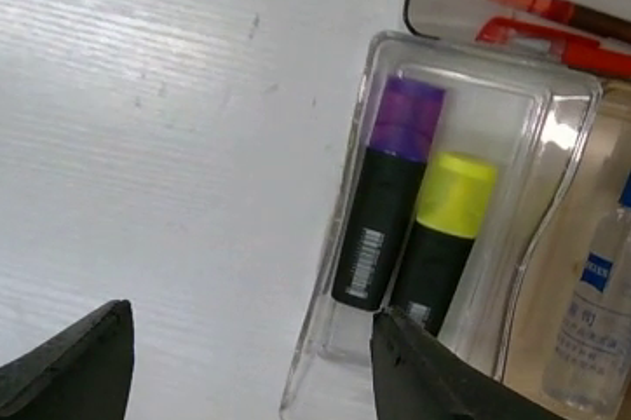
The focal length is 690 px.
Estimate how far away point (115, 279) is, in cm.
34.4
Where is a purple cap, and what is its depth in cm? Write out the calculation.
Position in the image: (410, 105)
Endpoints: (397, 155), (418, 81)
Size in the image = √((418 − 397)² + (155 − 81)²) = 77 px
Real size ≈ 3.2 cm
Distance = focal length × real size / size in the image = 690 × 3.2 / 77 = 28.7 cm
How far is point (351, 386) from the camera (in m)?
0.34
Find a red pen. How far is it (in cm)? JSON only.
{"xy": [581, 51], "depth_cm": 28.5}
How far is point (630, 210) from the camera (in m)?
0.28
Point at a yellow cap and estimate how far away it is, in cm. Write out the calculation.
Position in the image: (457, 187)
Endpoints: (442, 232), (467, 156)
Size in the image = √((467 − 442)² + (232 − 156)²) = 80 px
Real size ≈ 3.4 cm
Distance = focal length × real size / size in the image = 690 × 3.4 / 80 = 29.3 cm
